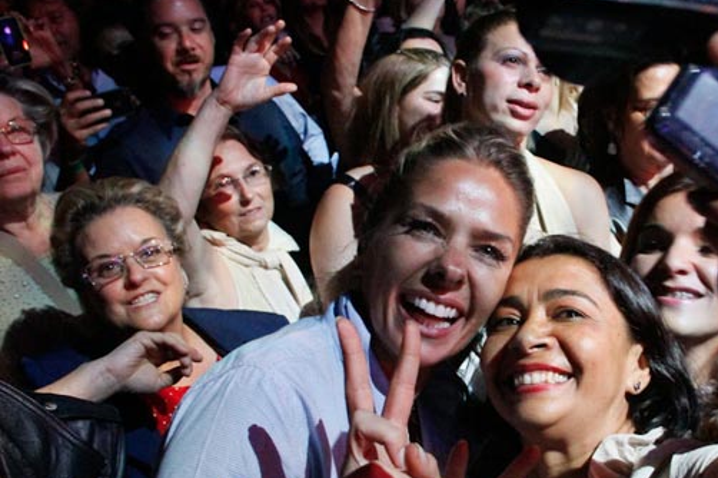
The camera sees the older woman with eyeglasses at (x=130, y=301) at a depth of 7.0 ft.
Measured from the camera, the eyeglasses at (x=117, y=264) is 7.0 ft away.
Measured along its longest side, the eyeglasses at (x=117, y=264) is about 0.4 ft.
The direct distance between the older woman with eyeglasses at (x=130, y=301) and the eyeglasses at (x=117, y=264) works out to 0.2 ft.
